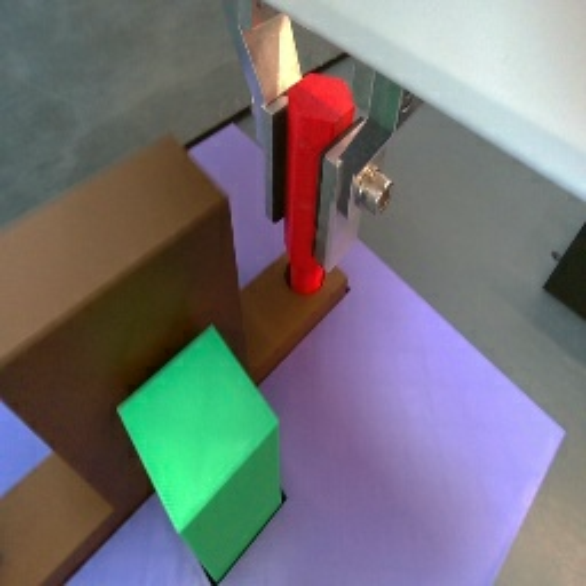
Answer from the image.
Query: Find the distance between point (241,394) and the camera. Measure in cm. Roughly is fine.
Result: 9 centimetres, roughly.
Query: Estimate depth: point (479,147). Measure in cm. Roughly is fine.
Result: Its depth is about 33 centimetres.
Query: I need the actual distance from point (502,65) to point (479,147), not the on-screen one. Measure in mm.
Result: Close to 322 millimetres.
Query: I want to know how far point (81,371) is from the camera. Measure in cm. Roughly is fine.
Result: Close to 9 centimetres.
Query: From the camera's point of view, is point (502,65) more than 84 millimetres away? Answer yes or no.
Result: No.
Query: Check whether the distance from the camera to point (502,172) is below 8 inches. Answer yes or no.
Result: No.
